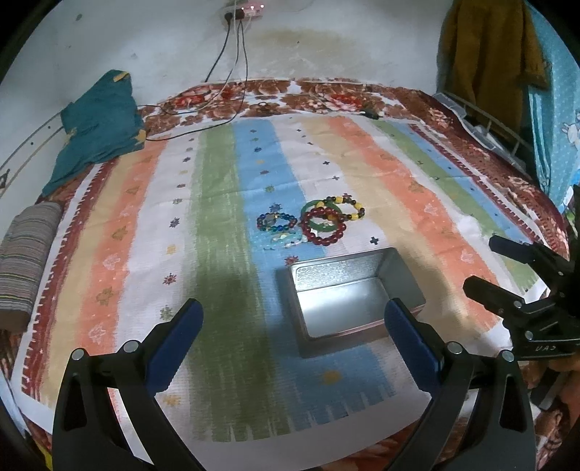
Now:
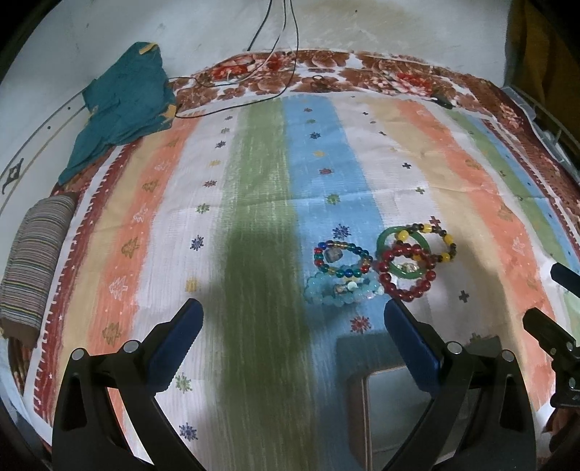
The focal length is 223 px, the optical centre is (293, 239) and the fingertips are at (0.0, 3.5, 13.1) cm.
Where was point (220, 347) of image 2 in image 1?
[193, 284]
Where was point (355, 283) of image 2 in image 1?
[285, 235]
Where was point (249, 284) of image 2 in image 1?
[213, 242]
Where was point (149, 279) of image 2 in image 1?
[137, 251]
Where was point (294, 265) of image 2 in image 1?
[243, 229]
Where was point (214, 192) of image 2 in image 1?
[185, 191]
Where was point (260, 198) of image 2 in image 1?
[217, 192]
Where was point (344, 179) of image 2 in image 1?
[278, 175]
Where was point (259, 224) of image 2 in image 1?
[217, 208]
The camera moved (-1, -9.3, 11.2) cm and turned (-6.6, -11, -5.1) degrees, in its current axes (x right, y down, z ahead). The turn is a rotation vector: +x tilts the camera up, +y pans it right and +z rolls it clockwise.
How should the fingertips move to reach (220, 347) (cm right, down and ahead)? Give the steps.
Match in image 1: (193, 284)
Lens distortion: too large to triangulate
Depth by eye: about 20.0 cm
Right of the camera: about -7.5 cm
Down from the camera: about 11.1 cm
From the fingertips = (right, down, depth) - fingertips = (-7.5, 11.1, 20.0) - (0.0, 3.5, 13.1) = (-7.5, 7.6, 6.9) cm
If I closed now, would that point be between the fingertips? no
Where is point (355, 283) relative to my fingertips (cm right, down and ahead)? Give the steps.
Match in image 1: (285, 235)
Lens distortion: small
Corrected for the turn = (285, 235) rotated by (6.6, 11, 5.1) degrees = (330, 210)
Shift in y = 210 - 283 = -73 px
Pixels from centre = 210 - 239 = -29 px
Depth = (focal length * move down - pixels from centre * move ahead) / shift = (223 * (-9.3) - (-29) * 11.2) / (-73) = (-2073.9 - (-324.8)) / (-73) = -1749.1 / (-73) = 24.0 cm
Right of the camera: about 6.9 cm
Down from the camera: about 4.9 cm
From the fingertips = (right, down, depth) - fingertips = (6.9, 4.9, 24.0) - (0.0, 3.5, 13.1) = (6.9, 1.4, 10.9) cm
If I closed now, would that point be between the fingertips? no
